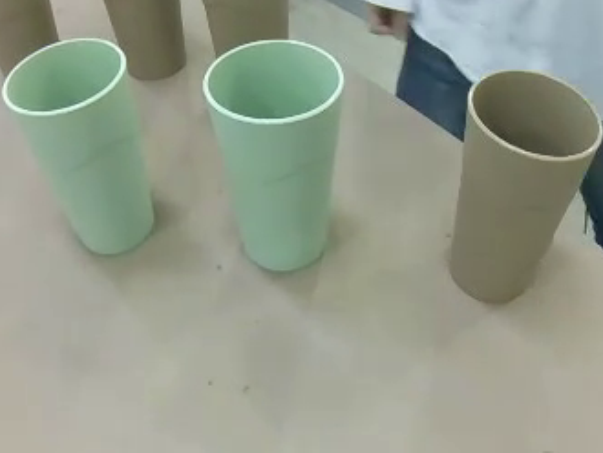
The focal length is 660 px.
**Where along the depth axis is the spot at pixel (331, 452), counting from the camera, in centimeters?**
About 41.6 centimeters from the camera.

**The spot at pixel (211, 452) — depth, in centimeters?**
Approximately 41.7 centimeters.

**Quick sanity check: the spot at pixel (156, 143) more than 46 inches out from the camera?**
No

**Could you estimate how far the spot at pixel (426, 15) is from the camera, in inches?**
Somewhere near 30.0 inches.

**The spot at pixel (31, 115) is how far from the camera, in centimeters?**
Roughly 40.1 centimeters from the viewpoint.

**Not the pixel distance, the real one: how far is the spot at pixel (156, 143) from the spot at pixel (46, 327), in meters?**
0.217 meters

